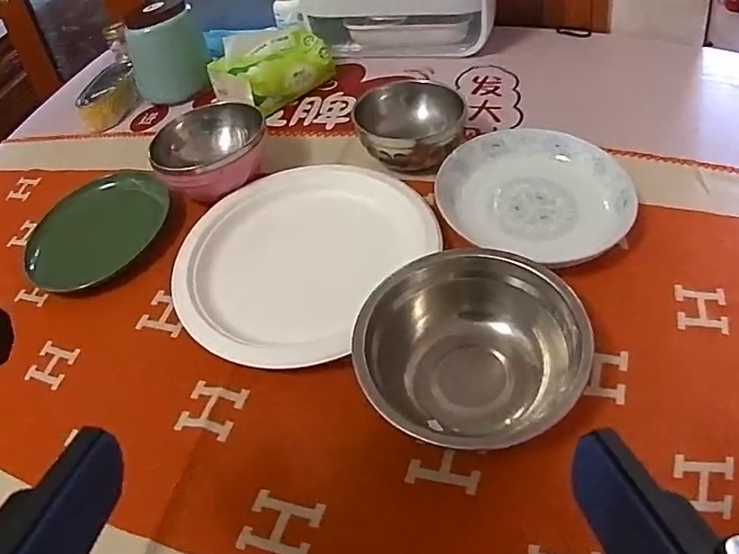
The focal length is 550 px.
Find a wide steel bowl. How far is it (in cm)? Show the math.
Position in the image: (472, 347)
Edges: (351, 349), (594, 349)
Size in the image = 594 - 351 = 243 px
Real size ≈ 15.3 cm
Depth = focal length · real size / size in the image = 550 · 15.3 / 243 = 34.6 cm
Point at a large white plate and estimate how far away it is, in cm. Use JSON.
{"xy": [307, 263], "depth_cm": 46.6}
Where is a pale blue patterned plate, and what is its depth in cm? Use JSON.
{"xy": [535, 195], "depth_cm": 47.2}
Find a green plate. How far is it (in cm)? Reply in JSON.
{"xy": [95, 234], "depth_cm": 53.9}
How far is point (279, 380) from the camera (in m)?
0.395
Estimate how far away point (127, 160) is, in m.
0.640
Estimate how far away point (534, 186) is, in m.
0.480
